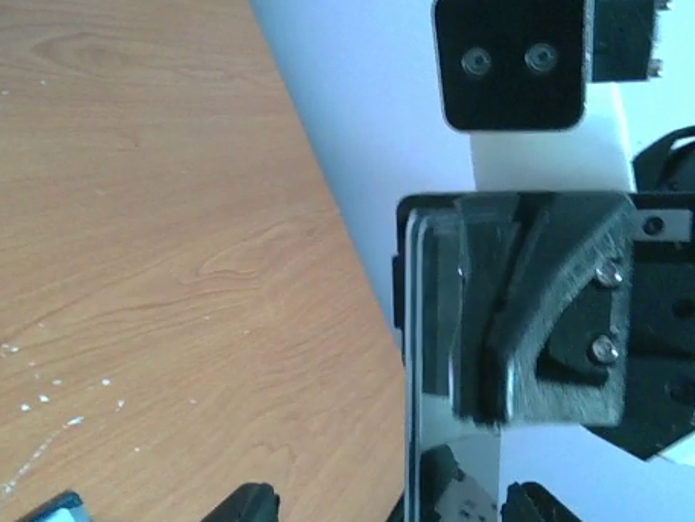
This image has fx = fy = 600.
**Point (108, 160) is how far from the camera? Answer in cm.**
47.9 cm

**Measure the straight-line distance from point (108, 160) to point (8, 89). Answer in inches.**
3.2 in

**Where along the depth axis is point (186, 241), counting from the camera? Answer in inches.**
20.4 in

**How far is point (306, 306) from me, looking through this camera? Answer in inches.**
25.2 in

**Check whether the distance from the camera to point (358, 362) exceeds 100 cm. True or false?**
False

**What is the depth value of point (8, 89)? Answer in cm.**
42.6 cm

